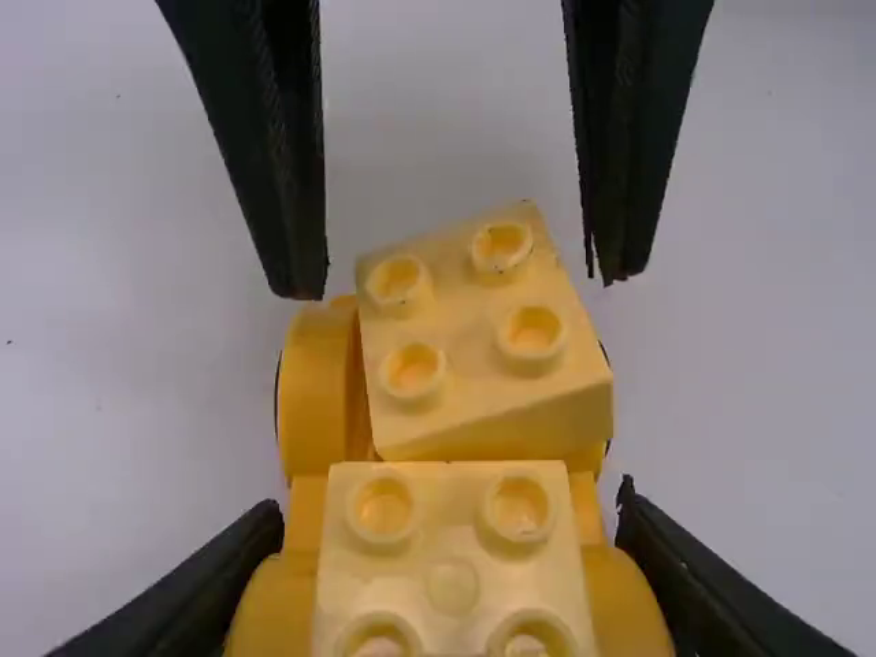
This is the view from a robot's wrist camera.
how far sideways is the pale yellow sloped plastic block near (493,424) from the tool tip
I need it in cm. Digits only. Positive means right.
0.5
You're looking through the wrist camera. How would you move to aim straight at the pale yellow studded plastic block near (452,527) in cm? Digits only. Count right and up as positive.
[0.0, 2.2]
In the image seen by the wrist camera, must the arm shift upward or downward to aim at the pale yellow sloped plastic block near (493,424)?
up
